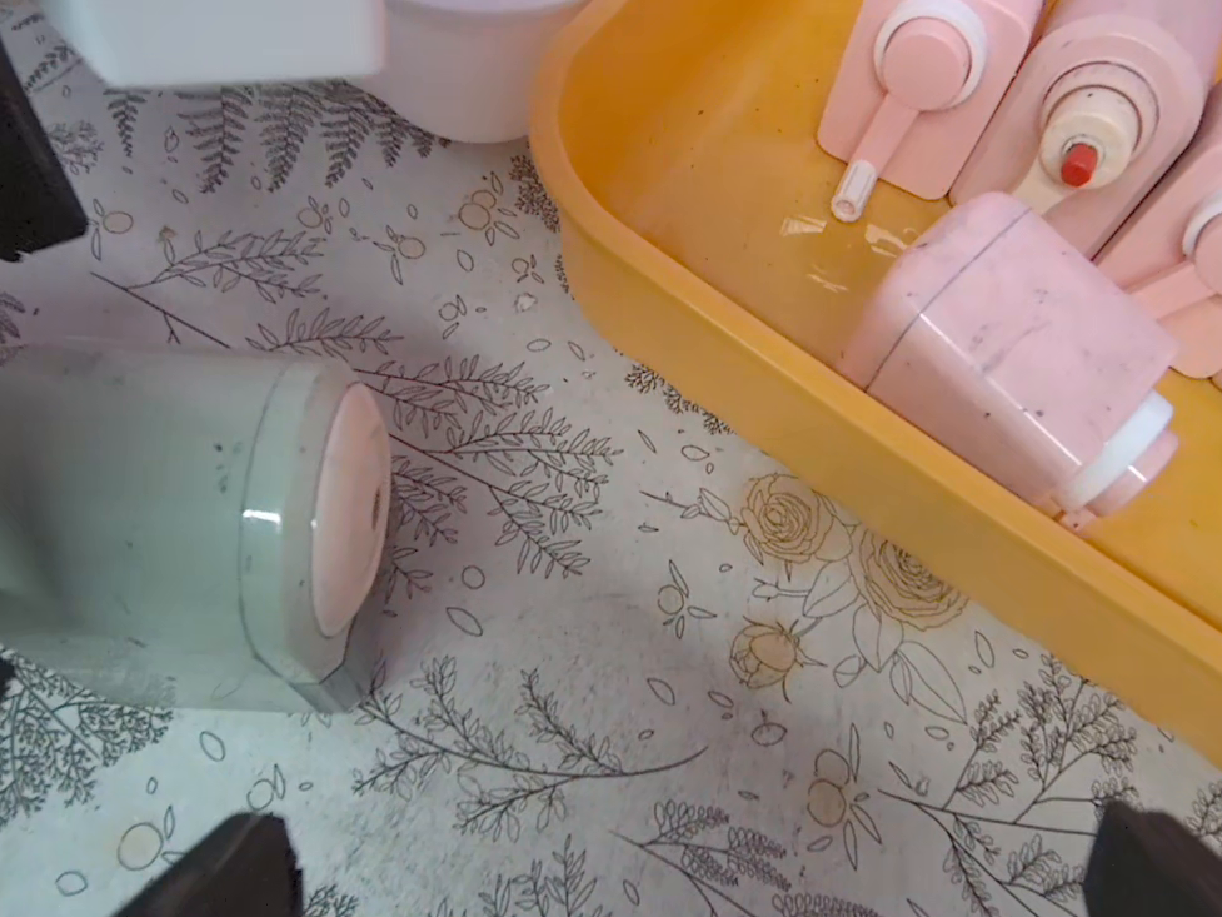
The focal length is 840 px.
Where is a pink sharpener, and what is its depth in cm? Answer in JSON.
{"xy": [1007, 350], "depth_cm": 19.7}
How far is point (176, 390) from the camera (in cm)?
15.6
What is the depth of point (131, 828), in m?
0.192
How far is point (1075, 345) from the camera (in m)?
0.200
